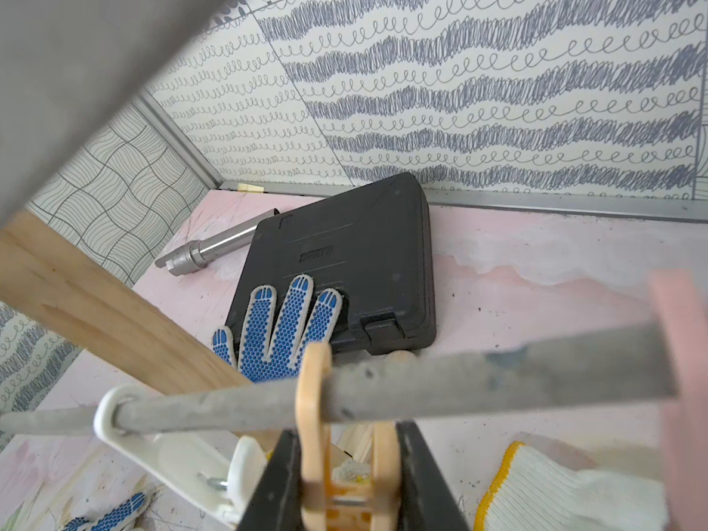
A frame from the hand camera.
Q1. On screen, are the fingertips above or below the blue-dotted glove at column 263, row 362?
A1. The fingertips appear below the blue-dotted glove at column 263, row 362 in the shot.

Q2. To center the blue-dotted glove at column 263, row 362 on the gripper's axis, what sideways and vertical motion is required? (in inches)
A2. The alignment correction needed for the blue-dotted glove at column 263, row 362 in gripper coordinates is 3.2 in left and 8.3 in down.

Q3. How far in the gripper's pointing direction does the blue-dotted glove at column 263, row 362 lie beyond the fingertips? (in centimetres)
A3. About 23.3 cm along the axis.

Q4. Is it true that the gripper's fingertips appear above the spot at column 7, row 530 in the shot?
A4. Yes.

